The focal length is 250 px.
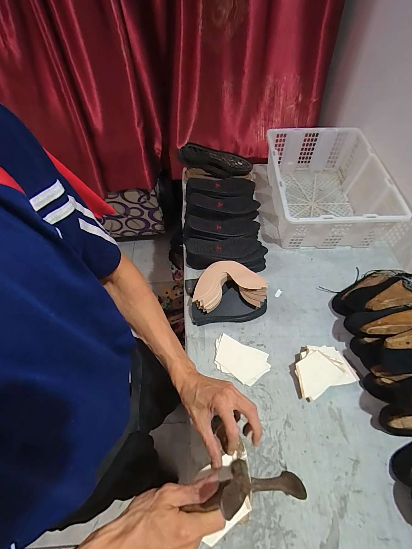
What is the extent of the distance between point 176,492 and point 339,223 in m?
0.708

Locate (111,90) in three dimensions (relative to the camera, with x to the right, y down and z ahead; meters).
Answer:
(-0.393, -0.770, 1.060)

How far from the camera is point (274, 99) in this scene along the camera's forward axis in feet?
3.467

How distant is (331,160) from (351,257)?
0.441m

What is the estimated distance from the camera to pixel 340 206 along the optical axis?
931mm

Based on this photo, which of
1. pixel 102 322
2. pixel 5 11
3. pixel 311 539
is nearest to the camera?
pixel 102 322

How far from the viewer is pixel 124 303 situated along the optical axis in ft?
1.448

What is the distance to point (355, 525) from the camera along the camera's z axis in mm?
484

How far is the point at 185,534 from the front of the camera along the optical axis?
0.945ft

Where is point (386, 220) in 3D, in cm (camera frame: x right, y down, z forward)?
(49.6, -14.8, 69.7)

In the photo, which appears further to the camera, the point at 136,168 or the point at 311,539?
the point at 136,168

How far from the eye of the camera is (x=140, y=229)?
5.177ft

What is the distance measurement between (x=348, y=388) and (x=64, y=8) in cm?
140.3

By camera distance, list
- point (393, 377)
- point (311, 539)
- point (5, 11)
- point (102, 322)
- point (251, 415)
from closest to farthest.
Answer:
point (102, 322) < point (251, 415) < point (311, 539) < point (393, 377) < point (5, 11)

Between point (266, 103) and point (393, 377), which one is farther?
point (266, 103)

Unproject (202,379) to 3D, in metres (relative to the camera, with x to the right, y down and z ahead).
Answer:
(-0.007, 0.185, 0.448)

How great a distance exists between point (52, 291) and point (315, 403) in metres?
0.616

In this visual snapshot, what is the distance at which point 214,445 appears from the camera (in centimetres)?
39.0

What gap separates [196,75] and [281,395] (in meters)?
1.174

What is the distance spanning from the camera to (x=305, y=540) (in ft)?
1.548

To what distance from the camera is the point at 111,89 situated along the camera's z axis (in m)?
1.057

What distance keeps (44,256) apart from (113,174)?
120.7cm

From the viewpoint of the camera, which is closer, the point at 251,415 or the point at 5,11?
the point at 251,415
